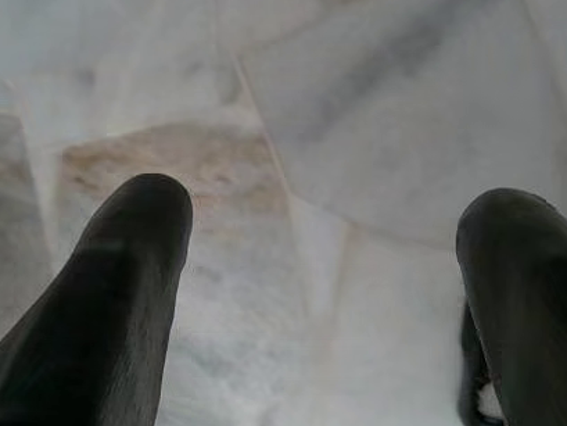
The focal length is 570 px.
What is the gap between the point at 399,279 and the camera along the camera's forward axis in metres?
0.651

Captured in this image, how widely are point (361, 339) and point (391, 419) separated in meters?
0.104

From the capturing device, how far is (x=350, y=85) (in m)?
0.632

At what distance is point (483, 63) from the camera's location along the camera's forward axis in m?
0.609

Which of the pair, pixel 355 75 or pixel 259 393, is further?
pixel 259 393

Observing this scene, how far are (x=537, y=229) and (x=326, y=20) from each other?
0.585 m

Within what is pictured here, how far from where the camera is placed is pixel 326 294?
667mm

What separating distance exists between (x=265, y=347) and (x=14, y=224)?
35.9 centimetres

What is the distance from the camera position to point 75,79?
26.91 inches

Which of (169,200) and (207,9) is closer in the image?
(169,200)

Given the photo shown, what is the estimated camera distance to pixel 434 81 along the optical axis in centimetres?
61.9

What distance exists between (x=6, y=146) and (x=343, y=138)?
0.426 meters

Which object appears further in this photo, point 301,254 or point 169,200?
point 301,254

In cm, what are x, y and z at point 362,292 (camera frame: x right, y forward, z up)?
(9.1, 66.0, -9.1)

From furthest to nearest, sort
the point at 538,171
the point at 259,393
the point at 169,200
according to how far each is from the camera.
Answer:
1. the point at 259,393
2. the point at 538,171
3. the point at 169,200

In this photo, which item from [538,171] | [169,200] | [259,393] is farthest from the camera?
[259,393]

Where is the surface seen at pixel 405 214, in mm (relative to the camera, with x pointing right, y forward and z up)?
(138, 641, -1)

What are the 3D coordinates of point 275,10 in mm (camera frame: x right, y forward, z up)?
(-10, 634, 230)

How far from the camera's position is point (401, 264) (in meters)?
0.649

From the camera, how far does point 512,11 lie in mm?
598

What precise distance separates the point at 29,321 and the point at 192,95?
62.0 centimetres

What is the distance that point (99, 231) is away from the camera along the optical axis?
0.083 meters

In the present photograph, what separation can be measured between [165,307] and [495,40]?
1.986ft
